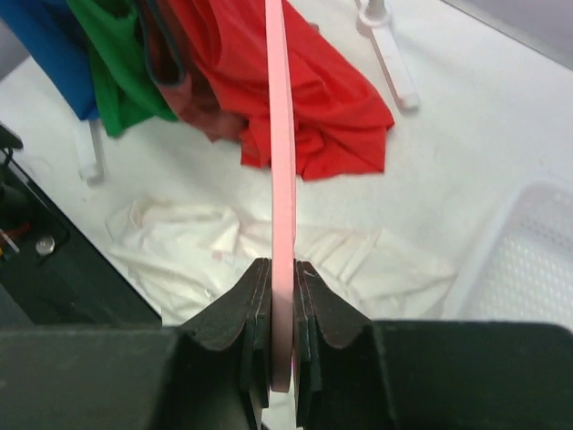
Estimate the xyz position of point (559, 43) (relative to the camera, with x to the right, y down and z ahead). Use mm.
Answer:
(442, -278, 576)

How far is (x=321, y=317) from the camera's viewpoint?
0.081m

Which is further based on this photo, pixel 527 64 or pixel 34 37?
pixel 527 64

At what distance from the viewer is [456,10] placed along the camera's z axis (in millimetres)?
621

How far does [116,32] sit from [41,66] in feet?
0.483

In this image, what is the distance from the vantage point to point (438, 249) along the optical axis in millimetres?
501

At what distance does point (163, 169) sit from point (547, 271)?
1.886 feet

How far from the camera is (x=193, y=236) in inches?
17.46

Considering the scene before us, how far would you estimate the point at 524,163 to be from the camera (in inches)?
20.72

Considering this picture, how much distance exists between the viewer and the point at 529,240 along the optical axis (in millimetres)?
487

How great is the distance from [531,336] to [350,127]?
0.511 meters

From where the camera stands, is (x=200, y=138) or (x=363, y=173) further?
(x=200, y=138)

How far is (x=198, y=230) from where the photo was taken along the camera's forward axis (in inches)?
17.52

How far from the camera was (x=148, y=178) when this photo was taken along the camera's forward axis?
1.884 ft

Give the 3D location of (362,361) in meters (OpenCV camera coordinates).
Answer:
(0.008, 0.015, 0.036)

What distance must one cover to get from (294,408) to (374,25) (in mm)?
597

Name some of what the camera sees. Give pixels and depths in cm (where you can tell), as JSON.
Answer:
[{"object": "hanger", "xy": [279, 160]}, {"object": "white basket", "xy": [532, 261], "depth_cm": 48.1}]

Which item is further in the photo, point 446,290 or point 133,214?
point 133,214
